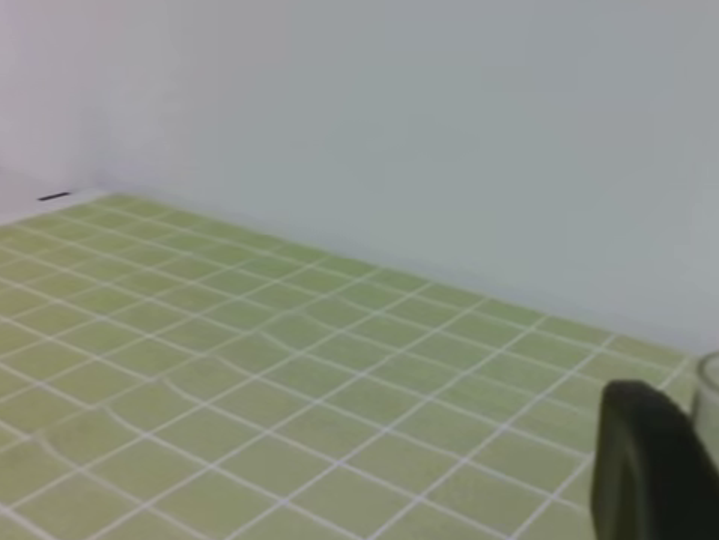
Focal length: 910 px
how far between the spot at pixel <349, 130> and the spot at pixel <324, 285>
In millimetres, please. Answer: 119 mm
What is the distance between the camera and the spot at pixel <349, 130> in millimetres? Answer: 677 mm
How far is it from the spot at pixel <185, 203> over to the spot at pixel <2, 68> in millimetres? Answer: 280 mm
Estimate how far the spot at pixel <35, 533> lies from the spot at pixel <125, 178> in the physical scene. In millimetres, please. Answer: 520 mm
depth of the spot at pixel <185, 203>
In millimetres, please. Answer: 817 mm
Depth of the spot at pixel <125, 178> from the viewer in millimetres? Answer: 864 mm
